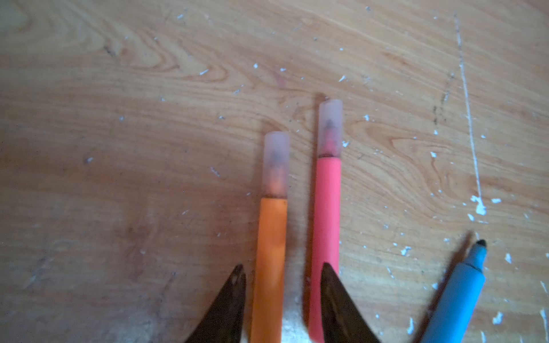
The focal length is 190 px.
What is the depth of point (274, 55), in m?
0.133
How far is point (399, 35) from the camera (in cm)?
16.7
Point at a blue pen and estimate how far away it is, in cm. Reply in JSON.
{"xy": [458, 299], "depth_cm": 12.7}
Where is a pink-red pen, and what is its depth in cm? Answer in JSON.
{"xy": [325, 237], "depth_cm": 11.0}
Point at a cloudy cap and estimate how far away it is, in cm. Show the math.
Position in the image: (276, 163)
Edge pixels: (274, 197), (277, 131)
Apparent span = √((277 − 274)² + (197 − 131)²) = 66 px
Real span ≈ 3.7 cm
Distance = focal length × real span ÷ apparent span = 190 × 3.7 ÷ 66 = 10.7 cm
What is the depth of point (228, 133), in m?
0.117
